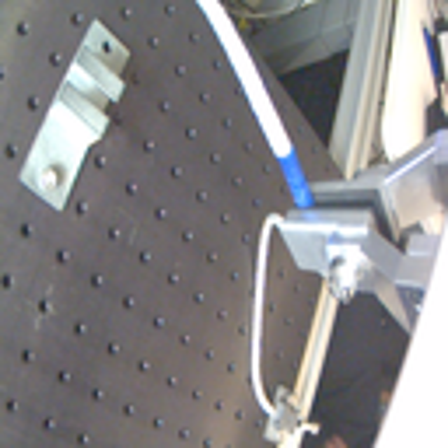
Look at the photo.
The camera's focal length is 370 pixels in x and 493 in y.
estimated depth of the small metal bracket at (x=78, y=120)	7 inches
